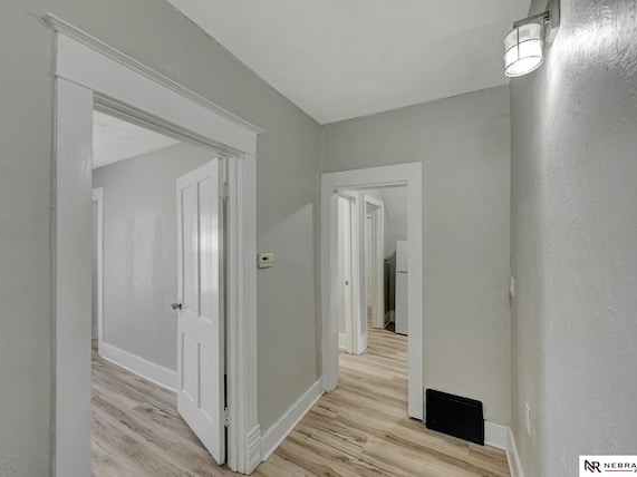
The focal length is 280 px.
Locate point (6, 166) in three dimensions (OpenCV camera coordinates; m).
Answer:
(-0.90, -0.21, 0.78)

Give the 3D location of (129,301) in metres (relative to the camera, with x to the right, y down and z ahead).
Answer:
(-2.19, 0.73, 3.19)

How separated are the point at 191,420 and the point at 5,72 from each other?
2296 millimetres

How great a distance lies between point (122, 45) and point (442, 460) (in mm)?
2814

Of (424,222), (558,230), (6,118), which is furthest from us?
(424,222)

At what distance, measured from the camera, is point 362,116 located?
252 cm

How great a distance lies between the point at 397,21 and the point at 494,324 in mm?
1993

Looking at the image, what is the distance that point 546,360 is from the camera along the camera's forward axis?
1.14m

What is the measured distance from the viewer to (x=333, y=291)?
2.74 meters

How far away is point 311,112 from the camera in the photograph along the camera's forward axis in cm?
244

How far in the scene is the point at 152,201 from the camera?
300cm

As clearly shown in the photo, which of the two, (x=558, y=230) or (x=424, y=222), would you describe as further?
(x=424, y=222)

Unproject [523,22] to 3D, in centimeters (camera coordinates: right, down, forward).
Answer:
(74, -78, 107)

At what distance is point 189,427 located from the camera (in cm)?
219

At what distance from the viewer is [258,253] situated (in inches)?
74.1

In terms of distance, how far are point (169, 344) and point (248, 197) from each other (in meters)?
2.01

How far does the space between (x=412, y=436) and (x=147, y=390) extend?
8.07 ft

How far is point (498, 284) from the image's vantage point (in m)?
2.07

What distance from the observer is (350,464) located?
1.83 metres

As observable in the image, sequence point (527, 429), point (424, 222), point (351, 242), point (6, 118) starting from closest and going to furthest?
point (6, 118), point (527, 429), point (424, 222), point (351, 242)

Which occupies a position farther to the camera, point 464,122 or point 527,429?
point 464,122

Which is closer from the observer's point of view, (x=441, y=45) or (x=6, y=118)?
(x=6, y=118)

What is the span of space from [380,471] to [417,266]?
4.51 ft
